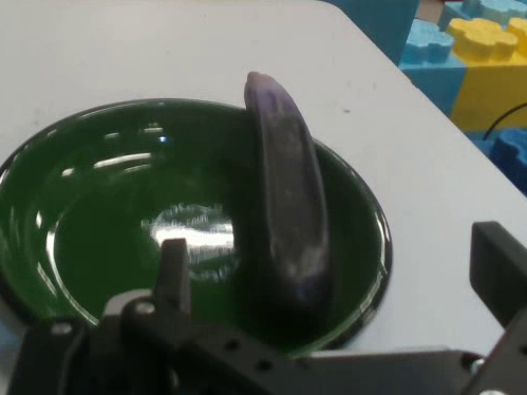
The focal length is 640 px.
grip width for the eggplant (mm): 36
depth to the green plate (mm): 377
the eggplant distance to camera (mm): 353
